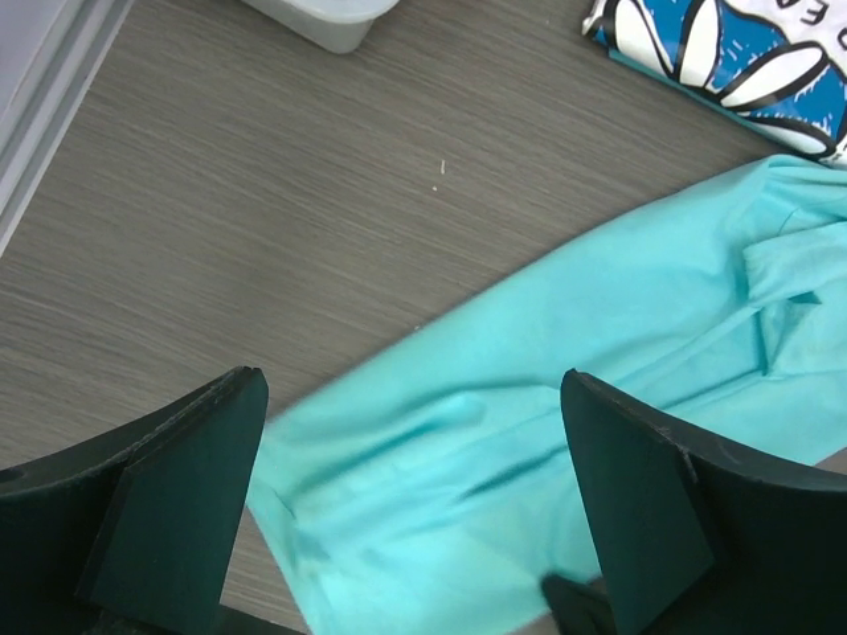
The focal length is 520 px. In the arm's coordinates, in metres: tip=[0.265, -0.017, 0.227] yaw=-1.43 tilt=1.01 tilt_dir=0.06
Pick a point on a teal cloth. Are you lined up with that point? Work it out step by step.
Teal cloth: pixel (416, 503)
Spot straight below the gripper: (372, 385)
Error right in the picture ≈ 0.031 m
Error up in the picture ≈ -0.080 m
Picture right, in the arm's axes = (cos(yaw), sin(yaw)) = (cos(-1.43), sin(-1.43)) = (0.140, -0.990)
Picture up, in the arm's axes = (-sin(yaw), cos(yaw)) = (0.990, 0.140)
Move = error right × picture right + error up × picture up = 0.031 × (0.140, -0.990) + (-0.080) × (0.990, 0.140) = (-0.075, -0.042) m
Target = tip + move = (0.265, -0.017) + (-0.075, -0.042) = (0.190, -0.059) m
Length of the move = √((-0.075)² + (-0.042)²) = 0.086 m
Lined up (within 0.02 m)? 0.086 ≥ 0.02, so no
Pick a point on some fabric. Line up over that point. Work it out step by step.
Fabric: pixel (765, 60)
Spot straight below the gripper: (372, 385)
Error right in the picture ≈ 0.278 m
Error up in the picture ≈ 0.235 m
Picture right, in the arm's axes = (cos(yaw), sin(yaw)) = (cos(-1.43), sin(-1.43)) = (0.140, -0.990)
Picture up, in the arm's axes = (-sin(yaw), cos(yaw)) = (0.990, 0.140)
Move = error right × picture right + error up × picture up = 0.278 × (0.140, -0.990) + 0.235 × (0.990, 0.140) = (0.272, -0.242) m
Target = tip + move = (0.265, -0.017) + (0.272, -0.242) = (0.537, -0.259) m
Length of the move = √(0.272² + (-0.242)²) = 0.364 m
Lined up already (within 0.02 m)? 0.364 ≥ 0.02, so no
